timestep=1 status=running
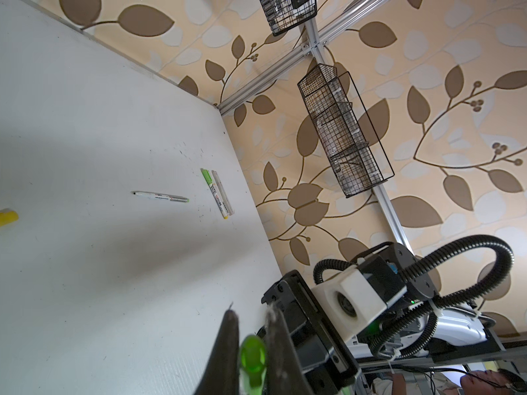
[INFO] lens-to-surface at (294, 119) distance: 83.6 cm
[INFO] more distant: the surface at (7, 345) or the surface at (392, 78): the surface at (392, 78)
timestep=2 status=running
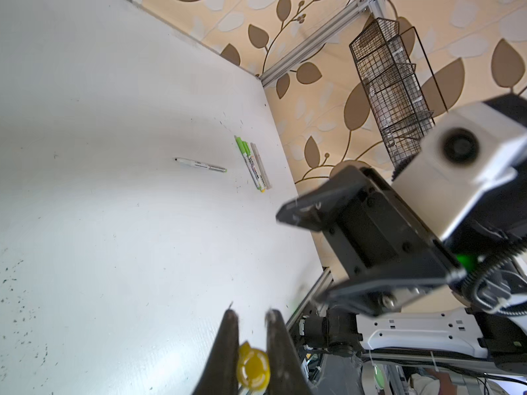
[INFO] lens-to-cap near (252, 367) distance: 7.1 cm
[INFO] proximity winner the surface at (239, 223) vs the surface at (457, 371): the surface at (239, 223)
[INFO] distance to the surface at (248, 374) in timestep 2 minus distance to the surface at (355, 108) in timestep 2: -68.0 cm
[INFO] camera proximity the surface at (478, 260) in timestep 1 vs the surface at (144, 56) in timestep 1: the surface at (144, 56) in timestep 1
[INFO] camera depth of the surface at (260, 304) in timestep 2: 47.6 cm
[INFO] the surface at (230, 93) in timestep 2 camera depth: 63.3 cm
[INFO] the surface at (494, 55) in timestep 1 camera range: 63.0 cm
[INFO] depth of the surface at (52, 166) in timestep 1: 28.3 cm
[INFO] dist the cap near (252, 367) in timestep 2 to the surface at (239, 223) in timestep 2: 42.8 cm
